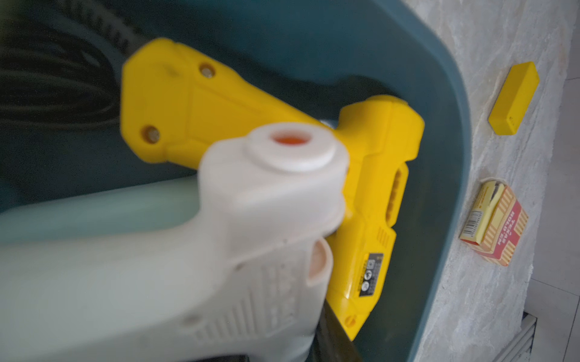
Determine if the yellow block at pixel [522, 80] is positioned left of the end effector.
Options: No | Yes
No
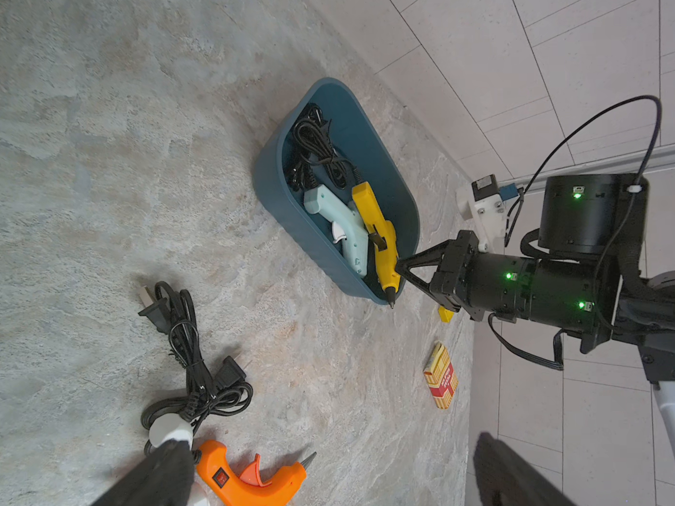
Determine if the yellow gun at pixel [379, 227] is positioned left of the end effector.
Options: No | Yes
No
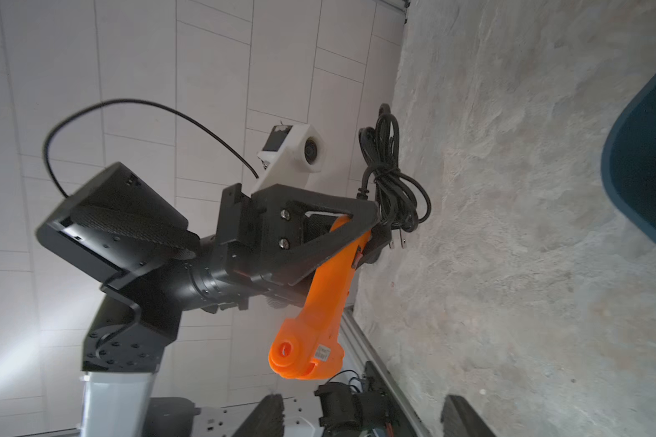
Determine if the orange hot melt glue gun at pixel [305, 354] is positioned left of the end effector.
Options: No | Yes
Yes
